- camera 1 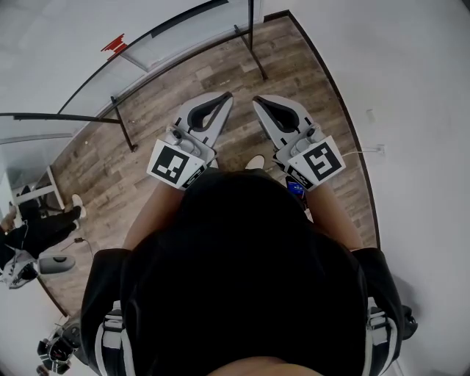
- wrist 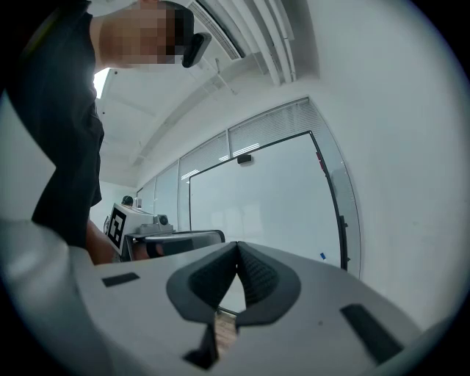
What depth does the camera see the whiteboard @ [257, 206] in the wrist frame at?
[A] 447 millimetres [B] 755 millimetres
[B] 755 millimetres
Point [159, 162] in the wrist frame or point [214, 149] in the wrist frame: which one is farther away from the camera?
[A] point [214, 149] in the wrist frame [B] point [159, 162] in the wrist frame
[B] point [159, 162] in the wrist frame
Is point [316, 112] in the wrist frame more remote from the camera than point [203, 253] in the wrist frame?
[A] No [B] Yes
[B] Yes
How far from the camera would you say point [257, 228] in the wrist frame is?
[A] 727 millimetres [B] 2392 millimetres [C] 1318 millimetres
[A] 727 millimetres
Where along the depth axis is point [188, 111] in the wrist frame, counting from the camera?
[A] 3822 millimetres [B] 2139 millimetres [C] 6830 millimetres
[B] 2139 millimetres
